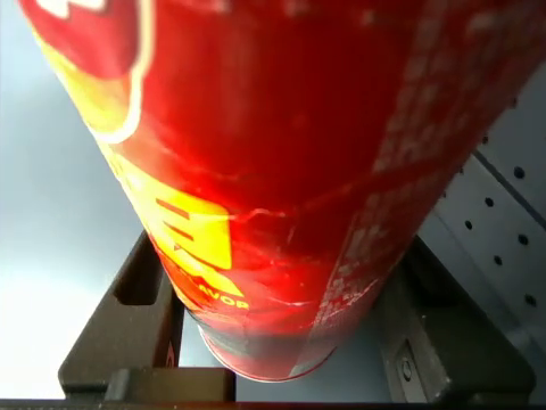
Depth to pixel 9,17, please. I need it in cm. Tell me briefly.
Roughly 38.1 centimeters.
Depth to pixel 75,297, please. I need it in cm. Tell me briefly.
Roughly 22.7 centimeters.
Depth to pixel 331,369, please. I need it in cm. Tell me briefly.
Roughly 21.3 centimeters.
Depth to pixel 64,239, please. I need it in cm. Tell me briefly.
Roughly 24.7 centimeters.
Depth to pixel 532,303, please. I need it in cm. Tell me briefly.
Roughly 20.6 centimeters.
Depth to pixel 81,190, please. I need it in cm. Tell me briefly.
Roughly 26.8 centimeters.
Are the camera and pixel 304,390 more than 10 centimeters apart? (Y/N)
Y
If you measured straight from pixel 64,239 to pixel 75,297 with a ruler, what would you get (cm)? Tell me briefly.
roughly 4.4 centimeters
